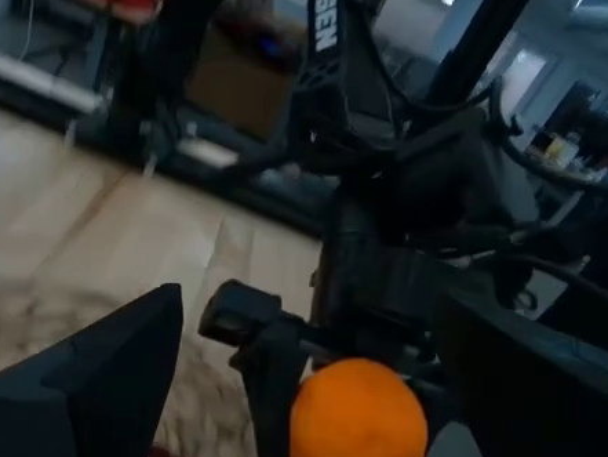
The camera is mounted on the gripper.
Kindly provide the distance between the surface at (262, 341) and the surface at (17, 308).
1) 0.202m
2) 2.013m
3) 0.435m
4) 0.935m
1
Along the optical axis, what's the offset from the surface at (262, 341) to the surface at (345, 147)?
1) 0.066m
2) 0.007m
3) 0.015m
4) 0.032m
1
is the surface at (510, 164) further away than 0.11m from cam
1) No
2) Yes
2
